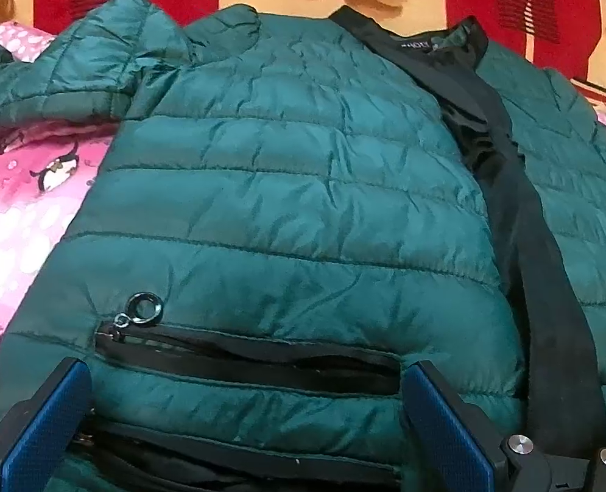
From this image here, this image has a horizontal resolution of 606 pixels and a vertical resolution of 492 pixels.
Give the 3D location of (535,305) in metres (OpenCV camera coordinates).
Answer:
(0.097, 0.023, 0.133)

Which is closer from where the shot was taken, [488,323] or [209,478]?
[209,478]

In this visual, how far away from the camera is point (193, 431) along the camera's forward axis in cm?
10.8

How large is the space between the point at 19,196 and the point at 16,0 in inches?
16.25

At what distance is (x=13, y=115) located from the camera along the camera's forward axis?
0.601 ft

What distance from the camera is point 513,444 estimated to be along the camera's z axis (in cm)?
7.0

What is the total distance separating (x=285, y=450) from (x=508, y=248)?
0.139 meters

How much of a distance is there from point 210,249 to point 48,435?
0.314 feet

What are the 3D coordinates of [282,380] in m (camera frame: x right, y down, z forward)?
(-0.006, 0.045, 0.122)

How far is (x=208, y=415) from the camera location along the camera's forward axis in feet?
0.368

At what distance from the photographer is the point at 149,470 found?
0.098 meters

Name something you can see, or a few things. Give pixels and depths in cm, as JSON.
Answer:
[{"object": "zip pockets", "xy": [253, 358], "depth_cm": 12.5}, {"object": "dark green quilted puffer jacket", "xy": [282, 180], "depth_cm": 17.5}]

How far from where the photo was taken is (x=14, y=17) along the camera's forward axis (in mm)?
341

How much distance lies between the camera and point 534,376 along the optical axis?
0.113m

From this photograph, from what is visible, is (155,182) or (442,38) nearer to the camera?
(155,182)

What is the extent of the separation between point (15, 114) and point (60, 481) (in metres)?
0.223

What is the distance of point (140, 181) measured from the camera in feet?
0.556

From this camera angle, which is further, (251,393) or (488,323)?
(488,323)
